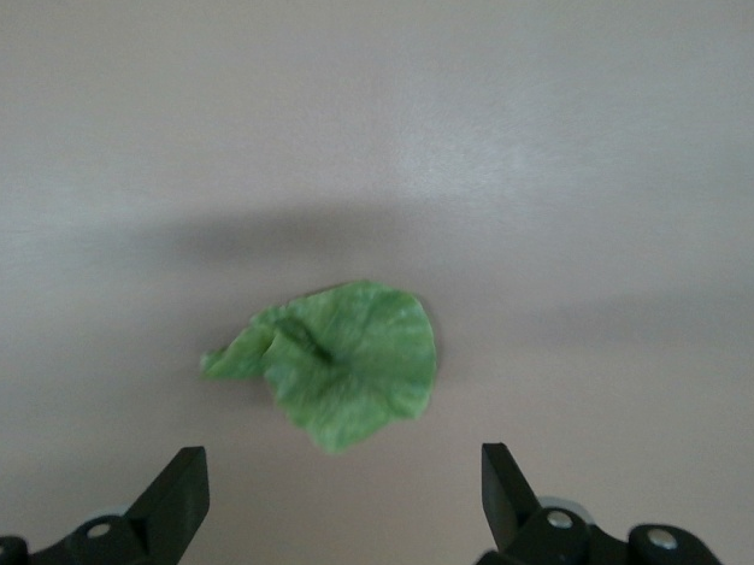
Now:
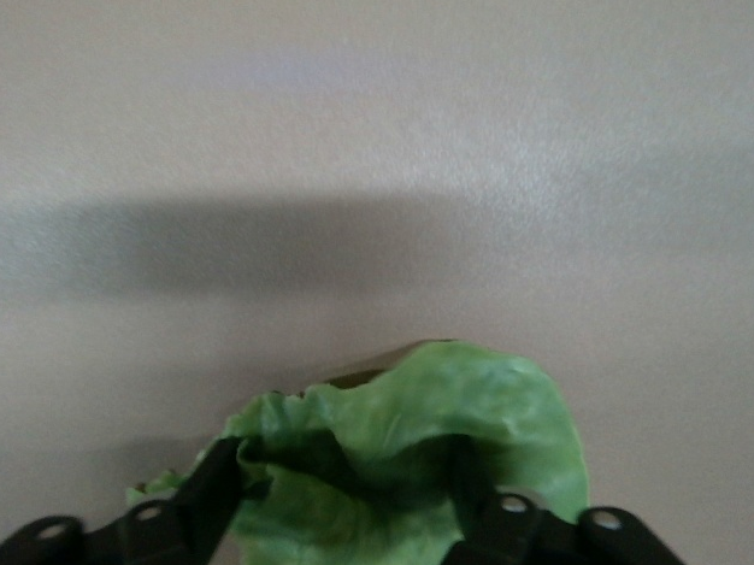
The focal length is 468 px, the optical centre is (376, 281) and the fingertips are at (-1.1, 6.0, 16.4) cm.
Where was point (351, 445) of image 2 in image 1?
[312, 324]
